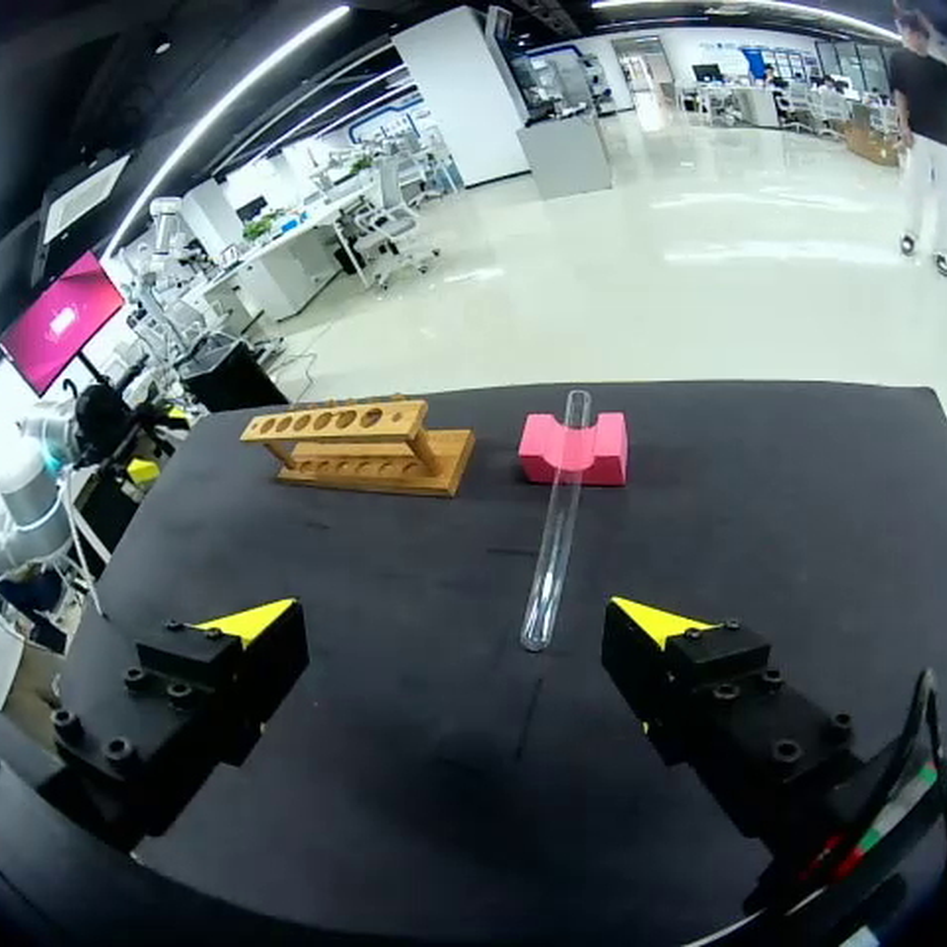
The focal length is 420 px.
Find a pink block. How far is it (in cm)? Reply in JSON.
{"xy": [594, 452], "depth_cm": 29.0}
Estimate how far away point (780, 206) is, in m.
1.969
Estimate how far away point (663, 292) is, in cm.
176.7
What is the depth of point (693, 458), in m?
0.295
